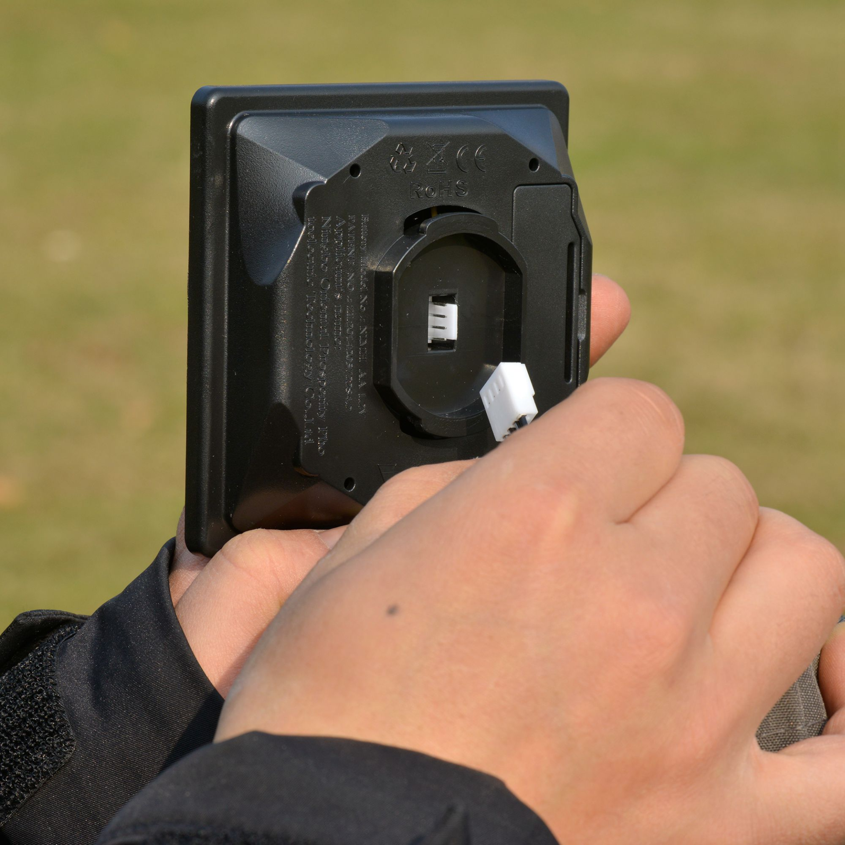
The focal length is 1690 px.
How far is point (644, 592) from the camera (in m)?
0.293
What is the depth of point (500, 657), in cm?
28.5
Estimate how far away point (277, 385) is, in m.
0.367
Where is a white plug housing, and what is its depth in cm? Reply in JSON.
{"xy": [508, 399], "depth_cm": 37.8}
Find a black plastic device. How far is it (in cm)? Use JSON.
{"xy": [368, 285], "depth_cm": 37.4}
